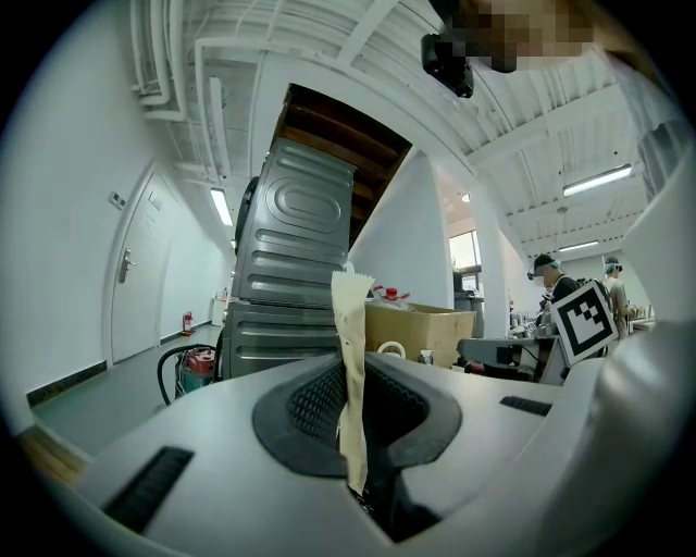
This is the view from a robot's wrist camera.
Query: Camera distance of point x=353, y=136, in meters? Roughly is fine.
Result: 1.31 m
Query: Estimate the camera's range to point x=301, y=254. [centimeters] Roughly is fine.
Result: 68 cm
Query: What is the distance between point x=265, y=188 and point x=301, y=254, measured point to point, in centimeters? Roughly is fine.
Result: 34 cm
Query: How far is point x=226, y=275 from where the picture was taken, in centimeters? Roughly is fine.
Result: 399 cm
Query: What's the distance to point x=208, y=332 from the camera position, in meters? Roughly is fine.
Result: 2.68 m
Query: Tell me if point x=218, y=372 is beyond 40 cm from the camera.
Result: yep
